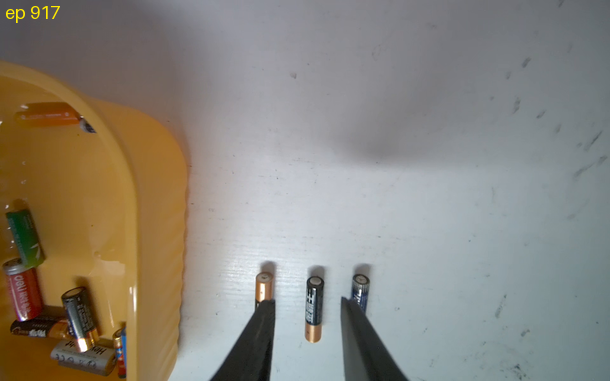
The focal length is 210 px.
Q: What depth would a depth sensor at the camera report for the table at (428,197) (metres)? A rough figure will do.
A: 0.16 m
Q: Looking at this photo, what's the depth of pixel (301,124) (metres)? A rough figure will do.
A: 0.15 m
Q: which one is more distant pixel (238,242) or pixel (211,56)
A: pixel (238,242)
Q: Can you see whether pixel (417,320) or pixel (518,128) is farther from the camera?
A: pixel (417,320)
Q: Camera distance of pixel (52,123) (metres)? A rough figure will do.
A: 0.15 m
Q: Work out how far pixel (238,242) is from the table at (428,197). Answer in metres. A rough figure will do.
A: 0.15 m
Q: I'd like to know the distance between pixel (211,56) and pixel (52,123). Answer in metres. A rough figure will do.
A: 0.12 m
